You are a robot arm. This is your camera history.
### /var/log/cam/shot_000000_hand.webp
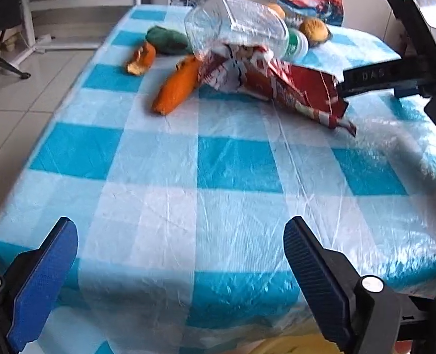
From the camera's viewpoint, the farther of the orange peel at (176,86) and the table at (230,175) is the orange peel.
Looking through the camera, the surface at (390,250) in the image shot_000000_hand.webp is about 16 cm away.
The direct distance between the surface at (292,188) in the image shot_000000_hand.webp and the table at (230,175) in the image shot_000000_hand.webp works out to 4 cm.
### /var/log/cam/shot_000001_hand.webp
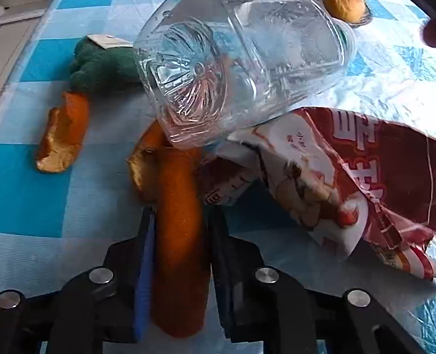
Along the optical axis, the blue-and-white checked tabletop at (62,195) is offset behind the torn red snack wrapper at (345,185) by 3 cm.
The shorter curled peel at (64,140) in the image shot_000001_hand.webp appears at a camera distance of 14 cm.
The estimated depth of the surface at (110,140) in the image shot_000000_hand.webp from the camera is 21 cm.
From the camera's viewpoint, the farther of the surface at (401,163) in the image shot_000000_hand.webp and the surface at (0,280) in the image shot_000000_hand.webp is the surface at (401,163) in the image shot_000000_hand.webp.
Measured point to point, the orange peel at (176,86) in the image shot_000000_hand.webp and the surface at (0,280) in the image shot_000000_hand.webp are 20 cm apart.
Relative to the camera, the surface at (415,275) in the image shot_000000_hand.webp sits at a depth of 16 cm.
